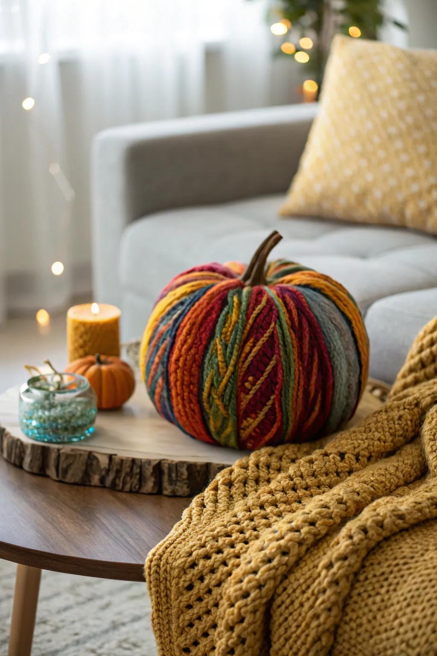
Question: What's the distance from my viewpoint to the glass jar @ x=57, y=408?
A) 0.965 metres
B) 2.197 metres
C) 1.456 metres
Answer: C

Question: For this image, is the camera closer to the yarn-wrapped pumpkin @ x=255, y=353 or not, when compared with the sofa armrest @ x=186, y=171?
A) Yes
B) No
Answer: A

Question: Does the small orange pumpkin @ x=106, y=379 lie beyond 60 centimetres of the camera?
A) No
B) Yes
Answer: B

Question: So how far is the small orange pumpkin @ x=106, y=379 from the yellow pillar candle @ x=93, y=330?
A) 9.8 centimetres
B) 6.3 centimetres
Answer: A

